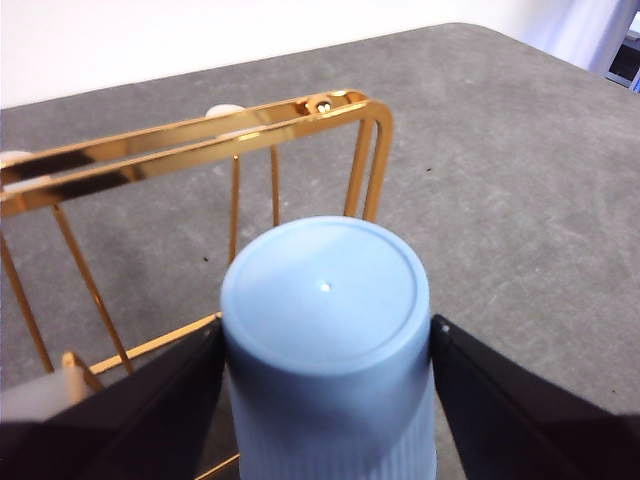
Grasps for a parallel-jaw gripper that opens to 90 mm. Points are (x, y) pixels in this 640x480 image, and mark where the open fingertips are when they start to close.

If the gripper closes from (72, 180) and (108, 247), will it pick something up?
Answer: No

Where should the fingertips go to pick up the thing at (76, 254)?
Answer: [[43, 260], [103, 239]]

